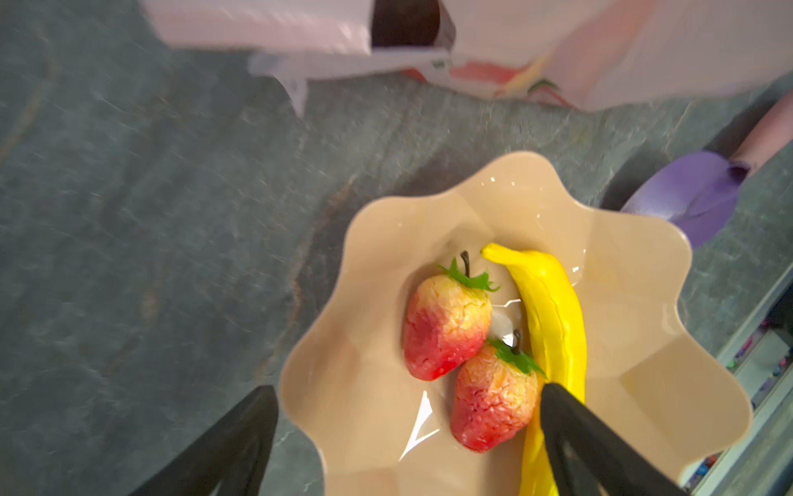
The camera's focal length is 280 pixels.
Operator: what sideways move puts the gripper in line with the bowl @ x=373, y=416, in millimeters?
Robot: 17 mm to the left.
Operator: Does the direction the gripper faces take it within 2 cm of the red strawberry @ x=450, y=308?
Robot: No.
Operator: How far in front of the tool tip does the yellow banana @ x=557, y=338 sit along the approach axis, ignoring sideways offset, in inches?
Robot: 2.2 in.
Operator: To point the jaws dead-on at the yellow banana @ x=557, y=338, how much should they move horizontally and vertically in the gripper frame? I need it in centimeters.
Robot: 9.1 cm to the right; 2.8 cm down.
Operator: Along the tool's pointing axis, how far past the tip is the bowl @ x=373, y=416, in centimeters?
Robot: 5.4 cm.
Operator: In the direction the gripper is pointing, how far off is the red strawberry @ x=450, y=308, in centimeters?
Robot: 6.7 cm.
